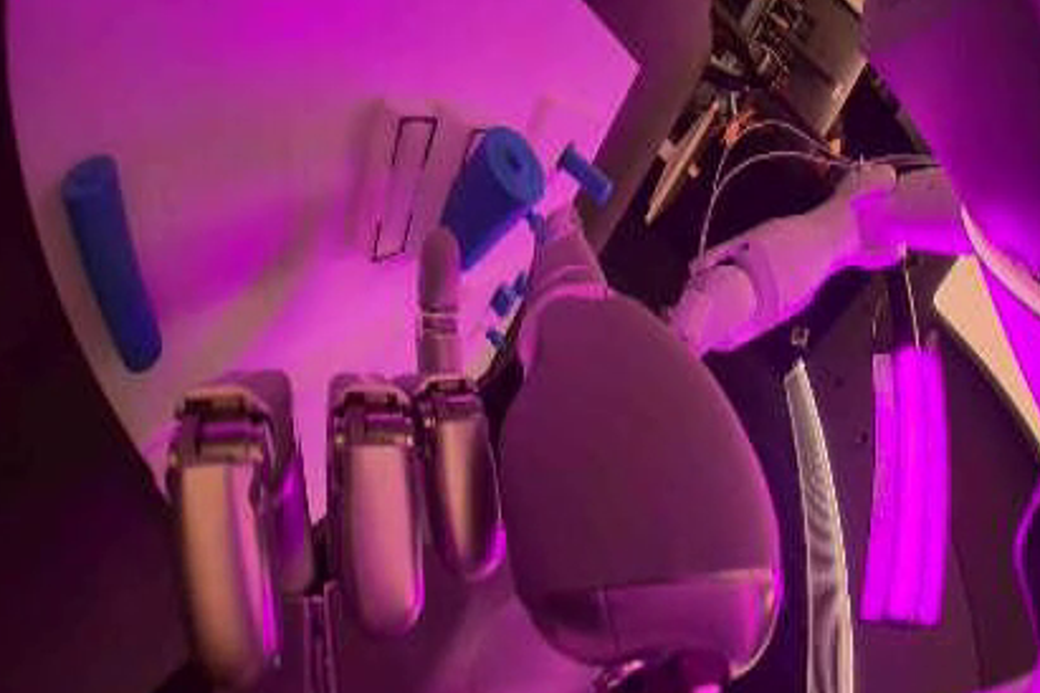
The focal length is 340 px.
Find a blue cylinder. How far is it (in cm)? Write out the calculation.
Pixel: (504, 175)
Edge pixels: (461, 172), (513, 224)
Apparent size = sqrt((513 - 461)^2 + (224 - 172)^2) = 74 px
Real size: about 2.9 cm
Distance from the camera = focal length * real size / apparent size = 340 * 2.9 / 74 = 13.3 cm
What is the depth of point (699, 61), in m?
0.462
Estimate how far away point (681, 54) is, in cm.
35.7
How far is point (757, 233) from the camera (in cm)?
37.9
